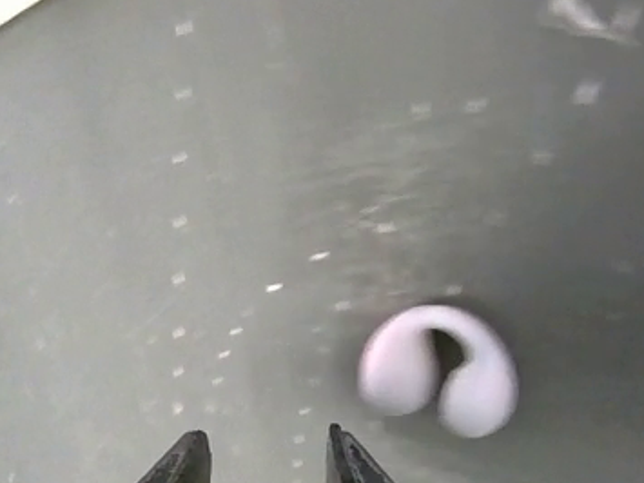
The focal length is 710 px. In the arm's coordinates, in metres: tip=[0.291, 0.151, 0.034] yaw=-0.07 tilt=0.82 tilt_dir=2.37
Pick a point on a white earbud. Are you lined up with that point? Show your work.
White earbud: pixel (398, 362)
Where the gripper would land if lowered straight down: (325, 412)
Gap right in the picture ≈ 0.019 m
Gap up in the picture ≈ 0.018 m
Picture right, in the arm's axes = (cos(yaw), sin(yaw)) = (cos(-0.07), sin(-0.07)) = (0.998, -0.070)
Picture up, in the arm's axes = (-sin(yaw), cos(yaw)) = (0.070, 0.998)
Move = gap right × picture right + gap up × picture up = 0.019 × (0.998, -0.070) + 0.018 × (0.070, 0.998) = (0.020, 0.017) m
Target = tip + move = (0.291, 0.151) + (0.020, 0.017) = (0.311, 0.168) m
Length of the move = √(0.020² + 0.017²) = 0.026 m
Lined up (within 0.02 m)? 0.026 ≥ 0.02, so no
